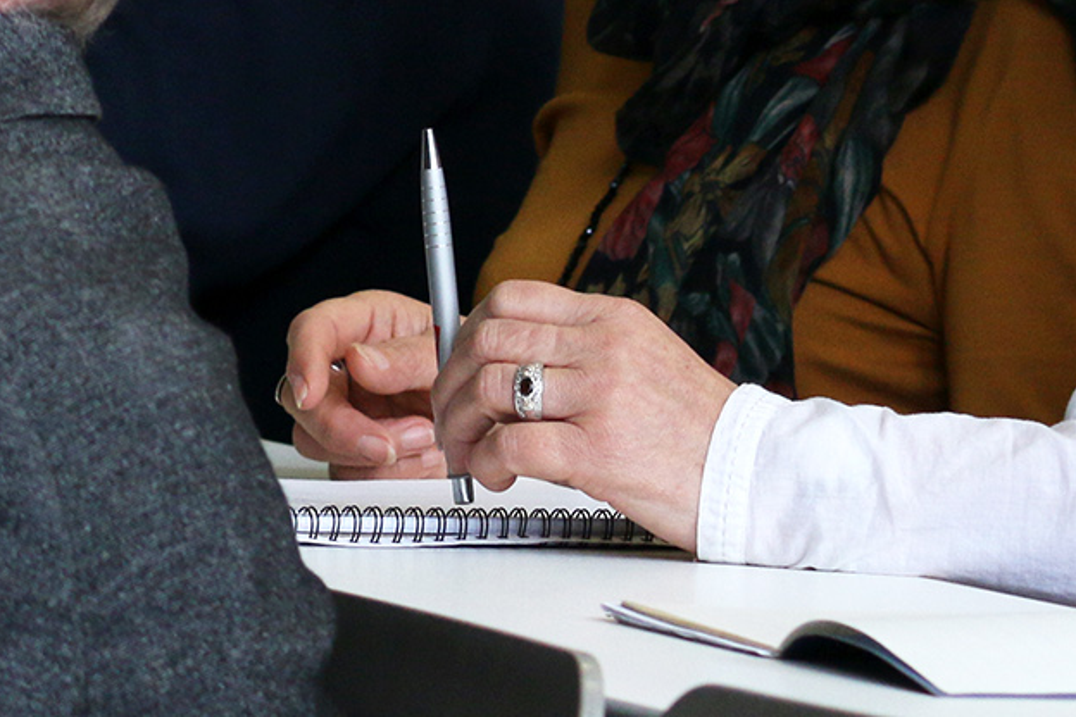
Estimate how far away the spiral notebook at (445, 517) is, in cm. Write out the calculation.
Edges: (291, 522), (638, 524)
True size: about 11.9 cm
Size in the image = sqrt((638 - 291)^2 + (524 - 522)^2) = 347 px
Focal length: about 12390 px
Distance = focal length * true size / size in the image = 12390 * 11.9 / 347 = 424.9 cm
